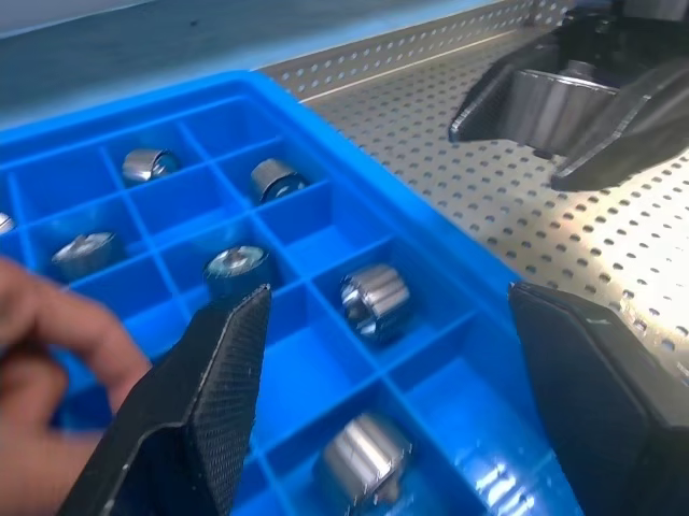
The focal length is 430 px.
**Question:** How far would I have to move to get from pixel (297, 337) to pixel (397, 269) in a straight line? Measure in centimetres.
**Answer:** Approximately 6.0 cm

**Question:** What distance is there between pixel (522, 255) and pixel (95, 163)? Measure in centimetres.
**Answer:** Approximately 27.4 cm

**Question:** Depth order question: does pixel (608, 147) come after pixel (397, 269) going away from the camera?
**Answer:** No

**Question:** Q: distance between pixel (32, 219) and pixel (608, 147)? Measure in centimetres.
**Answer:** Approximately 27.8 cm

